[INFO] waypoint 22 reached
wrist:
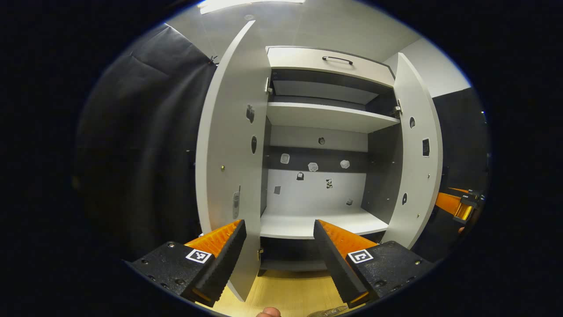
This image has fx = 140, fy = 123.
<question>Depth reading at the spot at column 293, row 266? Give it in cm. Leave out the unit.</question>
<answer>37.8</answer>
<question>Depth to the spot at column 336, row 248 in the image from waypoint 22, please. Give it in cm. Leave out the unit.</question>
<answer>8.0</answer>
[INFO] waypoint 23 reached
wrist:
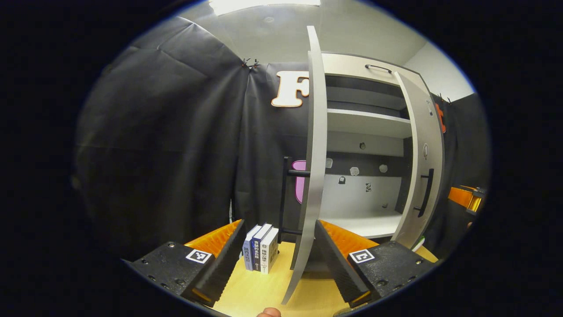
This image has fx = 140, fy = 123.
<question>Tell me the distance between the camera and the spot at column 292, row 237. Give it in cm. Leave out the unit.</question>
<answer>70.3</answer>
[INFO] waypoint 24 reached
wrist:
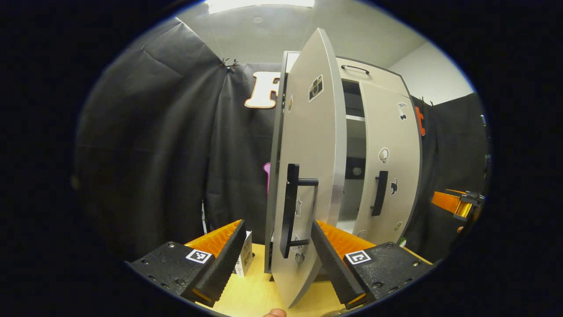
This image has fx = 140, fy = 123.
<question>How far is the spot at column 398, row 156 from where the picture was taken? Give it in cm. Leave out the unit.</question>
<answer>24.6</answer>
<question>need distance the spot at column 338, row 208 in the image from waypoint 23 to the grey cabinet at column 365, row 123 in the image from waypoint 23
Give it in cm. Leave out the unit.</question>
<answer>46.0</answer>
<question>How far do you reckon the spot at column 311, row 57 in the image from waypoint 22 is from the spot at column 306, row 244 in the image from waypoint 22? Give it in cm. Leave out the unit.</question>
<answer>86.2</answer>
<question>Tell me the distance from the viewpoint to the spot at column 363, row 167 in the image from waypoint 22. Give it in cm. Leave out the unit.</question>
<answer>59.8</answer>
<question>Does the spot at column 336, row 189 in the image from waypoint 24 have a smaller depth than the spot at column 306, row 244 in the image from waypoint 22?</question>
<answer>yes</answer>
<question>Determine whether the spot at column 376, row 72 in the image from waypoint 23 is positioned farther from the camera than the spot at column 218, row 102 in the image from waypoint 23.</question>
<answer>no</answer>
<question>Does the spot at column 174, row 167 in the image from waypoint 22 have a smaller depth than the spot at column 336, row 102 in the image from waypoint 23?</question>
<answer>yes</answer>
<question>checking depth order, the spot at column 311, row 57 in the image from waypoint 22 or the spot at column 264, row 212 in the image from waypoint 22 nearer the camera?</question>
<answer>spot at column 311, row 57 in the image from waypoint 22</answer>
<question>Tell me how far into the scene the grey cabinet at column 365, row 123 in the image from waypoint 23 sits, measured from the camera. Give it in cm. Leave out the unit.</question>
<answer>43.6</answer>
